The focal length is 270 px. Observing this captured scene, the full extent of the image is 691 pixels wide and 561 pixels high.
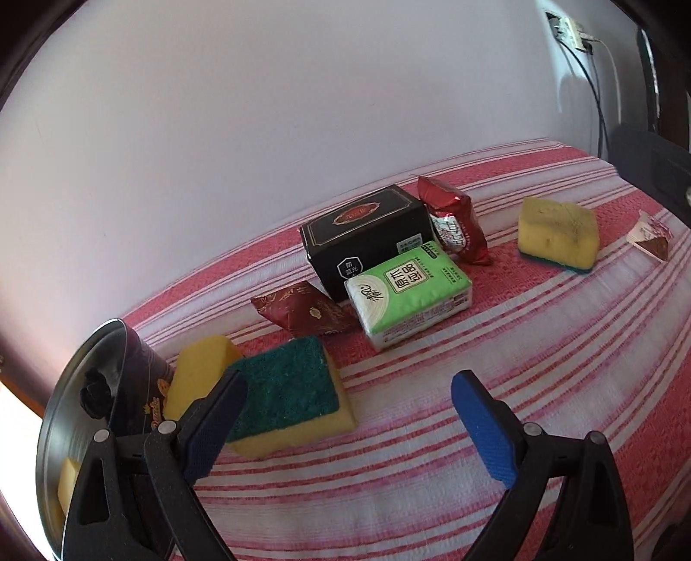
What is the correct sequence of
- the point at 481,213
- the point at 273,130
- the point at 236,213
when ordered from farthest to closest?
the point at 236,213
the point at 273,130
the point at 481,213

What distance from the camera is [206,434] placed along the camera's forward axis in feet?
0.23

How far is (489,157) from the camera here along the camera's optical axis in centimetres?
32.5

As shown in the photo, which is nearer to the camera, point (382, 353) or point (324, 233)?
point (382, 353)

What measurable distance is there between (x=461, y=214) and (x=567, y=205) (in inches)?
4.32

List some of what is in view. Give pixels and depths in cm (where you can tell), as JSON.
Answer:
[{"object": "green tissue pack", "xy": [408, 294], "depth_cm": 15.0}, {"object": "shiny red pouch", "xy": [454, 220], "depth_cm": 15.9}, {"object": "green-topped sponge", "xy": [294, 397], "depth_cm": 12.2}, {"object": "torn packet", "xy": [650, 235]}, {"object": "dark tin", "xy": [143, 380], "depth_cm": 13.8}, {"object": "yellow sponge", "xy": [199, 371], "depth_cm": 15.3}]

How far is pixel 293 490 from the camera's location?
0.11m

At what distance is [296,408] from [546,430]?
0.414ft

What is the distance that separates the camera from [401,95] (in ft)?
0.94

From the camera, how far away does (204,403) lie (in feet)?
0.26

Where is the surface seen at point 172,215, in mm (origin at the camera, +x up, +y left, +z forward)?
(118, 256, 315)

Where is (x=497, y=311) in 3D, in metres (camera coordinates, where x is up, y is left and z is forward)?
(-0.010, -0.097, 0.152)

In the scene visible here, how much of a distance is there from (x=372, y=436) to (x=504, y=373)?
79mm

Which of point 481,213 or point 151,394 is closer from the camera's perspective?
point 151,394

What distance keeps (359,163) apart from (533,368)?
0.33 m

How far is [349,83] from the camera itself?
10.41 inches

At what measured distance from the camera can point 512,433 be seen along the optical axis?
0.06 m

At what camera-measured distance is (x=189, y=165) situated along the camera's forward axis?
11.05 inches
